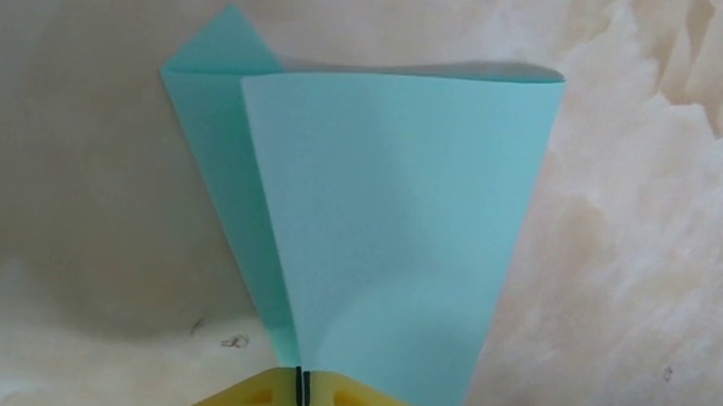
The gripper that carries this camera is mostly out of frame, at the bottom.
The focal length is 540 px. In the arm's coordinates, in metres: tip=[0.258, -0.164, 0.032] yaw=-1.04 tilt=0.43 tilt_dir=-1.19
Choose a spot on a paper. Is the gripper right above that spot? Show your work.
Paper: at (388, 183)
Spot straight below the gripper: (263, 325)
Offset right in the picture ~ 0.026 m
Offset up in the picture ~ 0.028 m
Picture right, in the arm's axes = (cos(yaw), sin(yaw)) = (cos(-1.04), sin(-1.04)) = (0.506, -0.862)
Picture up, in the arm's axes = (-sin(yaw), cos(yaw)) = (0.862, 0.506)
Move = offset right * picture right + offset up * picture up = 0.026 * (0.506, -0.862) + 0.028 * (0.862, 0.506) = (0.037, -0.008) m
Goal = tip + move = (0.258, -0.164) + (0.037, -0.008) = (0.295, -0.172) m
Distance to move = sqrt(0.037**2 + (-0.008)**2) = 0.038 m
Lined up (within 0.02 m)? 0.038 >= 0.02, so no
